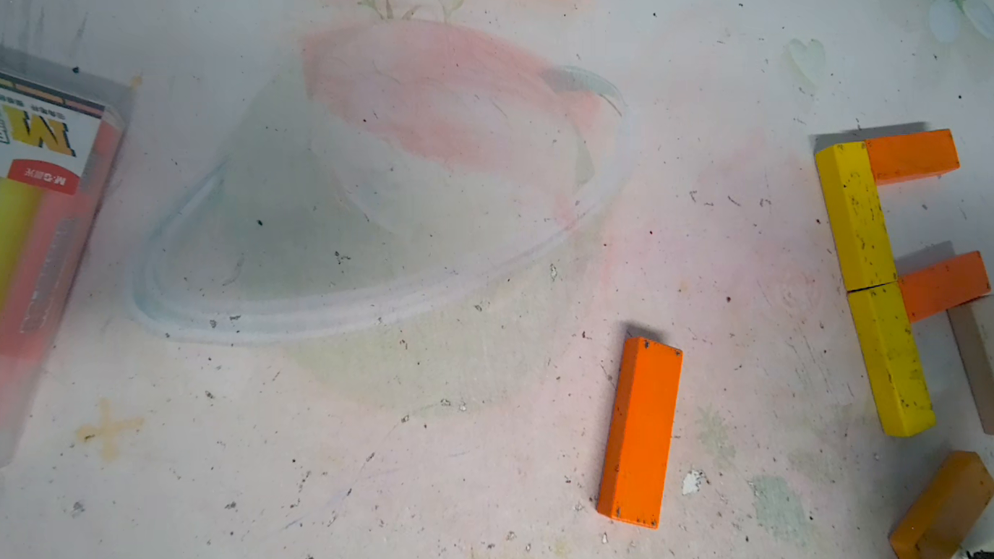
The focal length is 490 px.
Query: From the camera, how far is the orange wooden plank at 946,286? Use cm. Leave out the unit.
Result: 32.7
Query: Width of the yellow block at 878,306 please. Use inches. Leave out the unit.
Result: 1.3
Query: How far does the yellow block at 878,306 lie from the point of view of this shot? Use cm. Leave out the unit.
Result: 30.7
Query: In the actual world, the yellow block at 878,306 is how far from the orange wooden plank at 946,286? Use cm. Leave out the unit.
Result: 6.7
